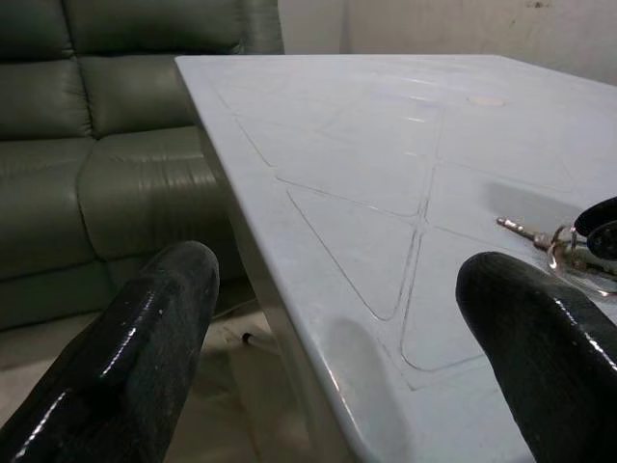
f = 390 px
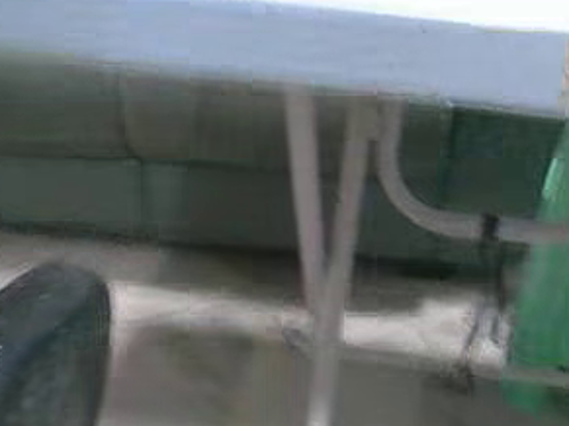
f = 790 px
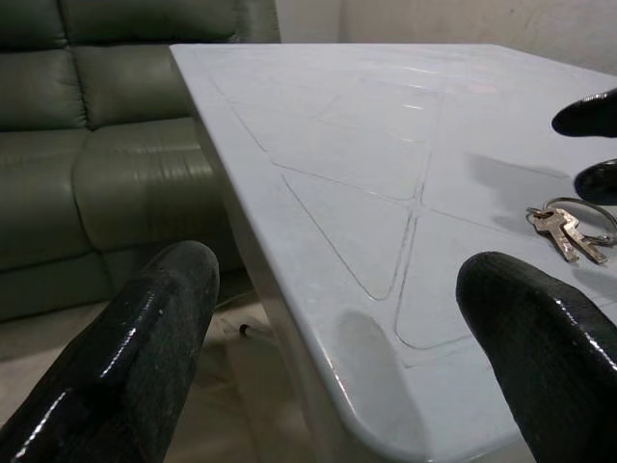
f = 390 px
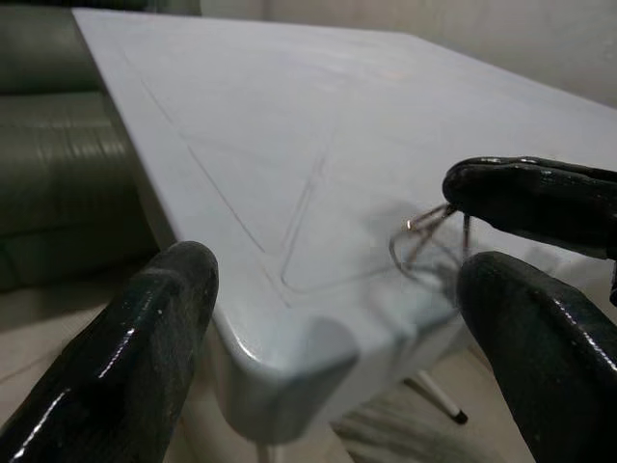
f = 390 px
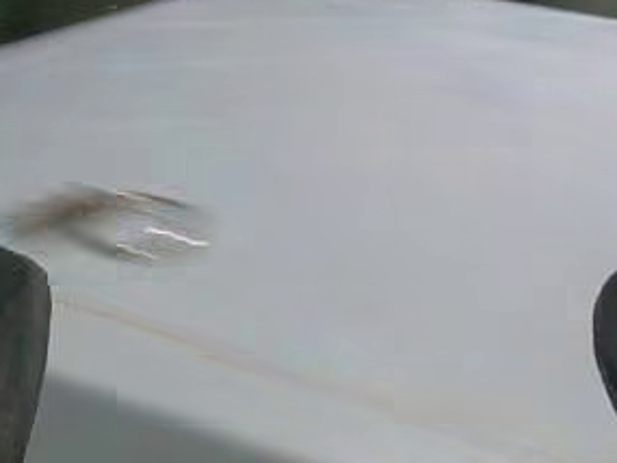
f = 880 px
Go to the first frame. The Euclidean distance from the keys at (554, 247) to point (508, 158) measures 15.3 cm.
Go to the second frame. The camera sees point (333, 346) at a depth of 87.5 cm.
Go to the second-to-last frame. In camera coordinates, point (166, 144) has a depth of 27.9 cm.
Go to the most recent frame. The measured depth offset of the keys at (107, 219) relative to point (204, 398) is 8.8 cm.
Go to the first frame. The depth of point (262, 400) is 91.5 cm.
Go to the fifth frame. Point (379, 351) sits 25.8 cm from the camera.
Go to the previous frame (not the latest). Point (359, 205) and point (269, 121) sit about 14.6 cm from each other.
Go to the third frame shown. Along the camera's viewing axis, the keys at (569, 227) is 21.8 cm out.
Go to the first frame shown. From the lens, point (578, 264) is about 21.0 cm away.
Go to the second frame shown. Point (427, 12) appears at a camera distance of 35.3 cm.
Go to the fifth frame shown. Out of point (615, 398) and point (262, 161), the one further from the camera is point (262, 161).
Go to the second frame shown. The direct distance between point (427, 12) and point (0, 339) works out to 30.9 cm.
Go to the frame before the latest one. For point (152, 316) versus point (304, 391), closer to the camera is point (152, 316).
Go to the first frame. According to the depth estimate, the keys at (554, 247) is 22.1 cm from the camera.
